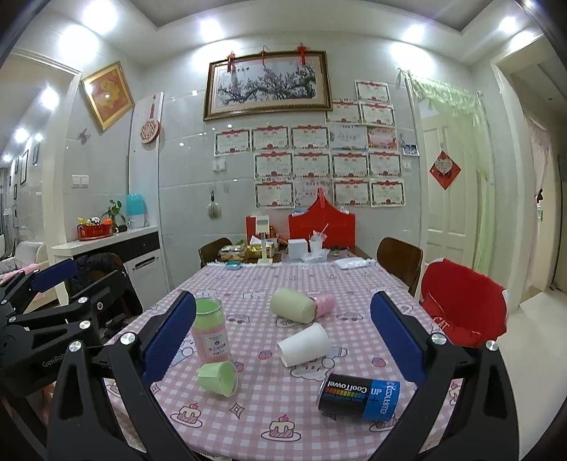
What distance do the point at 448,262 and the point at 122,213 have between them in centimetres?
203.5

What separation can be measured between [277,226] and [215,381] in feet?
4.28

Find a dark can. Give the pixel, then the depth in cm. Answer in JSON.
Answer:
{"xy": [358, 395], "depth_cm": 21.7}

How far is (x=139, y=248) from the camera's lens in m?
1.35

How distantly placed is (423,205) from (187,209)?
1824mm

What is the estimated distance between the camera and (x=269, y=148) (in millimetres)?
1469

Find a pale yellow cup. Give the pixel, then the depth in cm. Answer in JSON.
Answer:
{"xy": [293, 309], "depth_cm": 51.0}

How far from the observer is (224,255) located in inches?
44.72

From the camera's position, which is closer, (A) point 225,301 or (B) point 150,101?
(A) point 225,301

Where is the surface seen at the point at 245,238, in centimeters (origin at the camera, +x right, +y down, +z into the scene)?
(-26.7, 4.7, 157.1)

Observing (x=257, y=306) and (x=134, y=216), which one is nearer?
(x=257, y=306)

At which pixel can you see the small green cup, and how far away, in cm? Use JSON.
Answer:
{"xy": [216, 378], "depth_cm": 26.9}

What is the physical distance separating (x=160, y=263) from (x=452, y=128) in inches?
106.19

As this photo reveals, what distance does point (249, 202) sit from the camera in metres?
1.53

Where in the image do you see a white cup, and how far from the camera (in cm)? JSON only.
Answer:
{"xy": [304, 345], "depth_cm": 36.0}

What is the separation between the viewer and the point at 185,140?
4.936ft

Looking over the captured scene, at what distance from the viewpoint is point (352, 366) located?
34.5 centimetres

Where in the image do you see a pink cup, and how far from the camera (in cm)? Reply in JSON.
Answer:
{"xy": [324, 305], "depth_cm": 53.5}

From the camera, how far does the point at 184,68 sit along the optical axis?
4.612 ft

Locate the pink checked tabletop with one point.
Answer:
(248, 422)

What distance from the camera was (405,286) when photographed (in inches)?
33.02

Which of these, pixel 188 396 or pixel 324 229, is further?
pixel 324 229

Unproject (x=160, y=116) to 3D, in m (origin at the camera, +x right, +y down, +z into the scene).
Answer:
(-1.039, -0.982, 1.479)
